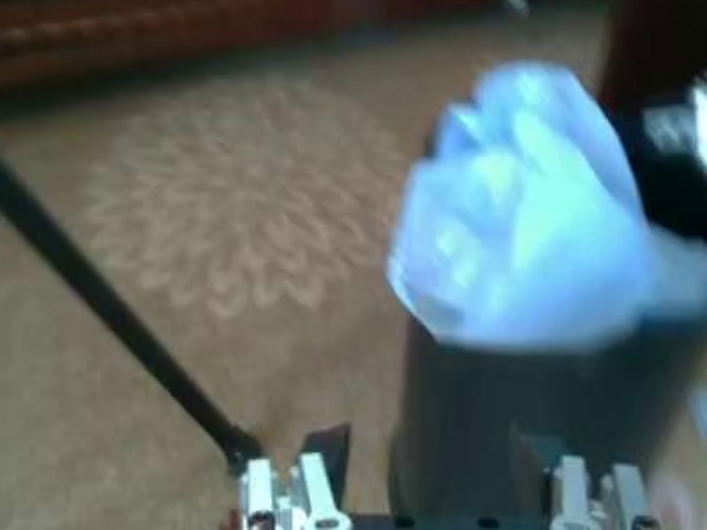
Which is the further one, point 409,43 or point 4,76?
point 409,43

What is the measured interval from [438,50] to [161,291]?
2.166ft

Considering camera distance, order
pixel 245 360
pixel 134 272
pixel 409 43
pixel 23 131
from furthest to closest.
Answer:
pixel 409 43 > pixel 23 131 > pixel 134 272 > pixel 245 360

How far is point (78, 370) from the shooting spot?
2.048ft

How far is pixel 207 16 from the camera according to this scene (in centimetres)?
86.8

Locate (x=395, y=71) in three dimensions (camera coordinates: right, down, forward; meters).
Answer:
(0.080, -0.267, 1.050)

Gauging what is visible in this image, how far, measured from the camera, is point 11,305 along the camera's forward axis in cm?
67.5

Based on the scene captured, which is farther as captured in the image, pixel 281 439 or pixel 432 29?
pixel 432 29

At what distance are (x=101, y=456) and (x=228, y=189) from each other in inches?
13.34

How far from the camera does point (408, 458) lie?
18.89 inches

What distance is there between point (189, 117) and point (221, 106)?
0.053 meters

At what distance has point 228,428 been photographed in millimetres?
538

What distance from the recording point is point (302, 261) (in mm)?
737

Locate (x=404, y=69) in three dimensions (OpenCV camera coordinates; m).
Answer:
(0.097, -0.271, 1.058)

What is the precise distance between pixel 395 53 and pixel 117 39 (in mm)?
491

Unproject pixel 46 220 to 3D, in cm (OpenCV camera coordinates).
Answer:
(-18.4, -2.0, 36.5)

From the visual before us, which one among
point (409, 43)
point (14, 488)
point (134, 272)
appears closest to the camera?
point (14, 488)

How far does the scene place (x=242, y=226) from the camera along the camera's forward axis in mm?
771

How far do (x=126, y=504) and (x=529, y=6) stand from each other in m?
1.119

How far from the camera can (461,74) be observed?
3.467 feet

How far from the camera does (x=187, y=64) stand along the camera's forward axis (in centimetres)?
102.5

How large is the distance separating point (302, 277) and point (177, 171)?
24.8 centimetres

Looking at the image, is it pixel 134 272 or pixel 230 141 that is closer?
pixel 134 272
